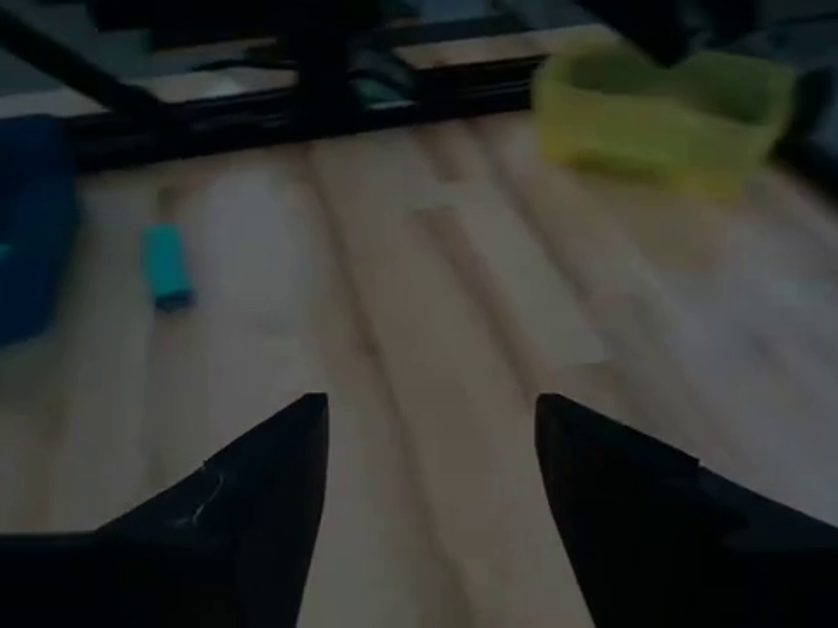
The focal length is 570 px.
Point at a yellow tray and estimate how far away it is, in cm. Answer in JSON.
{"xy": [678, 128], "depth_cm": 43.0}
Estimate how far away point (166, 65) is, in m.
0.641
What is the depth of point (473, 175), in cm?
47.7
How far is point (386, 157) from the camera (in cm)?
49.9
